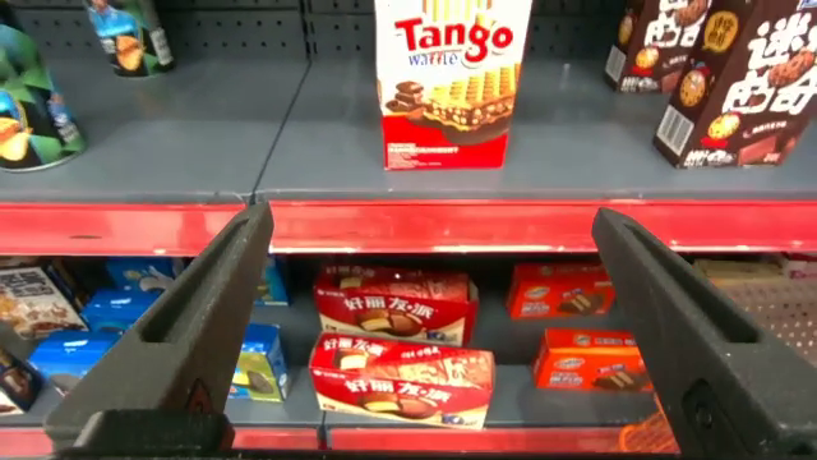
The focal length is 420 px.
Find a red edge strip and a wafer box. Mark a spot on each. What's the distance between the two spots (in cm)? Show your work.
Red edge strip: at (396, 225), depth ≈ 32.3 cm
Wafer box: at (449, 40), depth ≈ 27.9 cm
Gap in the image plane ≈ 12.9 cm
Depth gap = 32.3 − 27.9 = 4.4 cm
Straight-line distance = √(gap in the image plane² + depth gap²) = √(12.9² + 4.4²) = 13.6 cm
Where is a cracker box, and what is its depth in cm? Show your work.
Pixel: (387, 378)
Opposite edges: (310, 368), (490, 392)
Apparent span = √((490 − 310)² + (392 − 368)²) = 182 px
Physical span ≈ 23.0 cm
Depth = focal length × physical span / apparent span = 420 × 23.0 / 182 = 53.1 cm
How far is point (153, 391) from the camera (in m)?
0.065
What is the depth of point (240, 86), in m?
0.470
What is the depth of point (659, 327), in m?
0.091
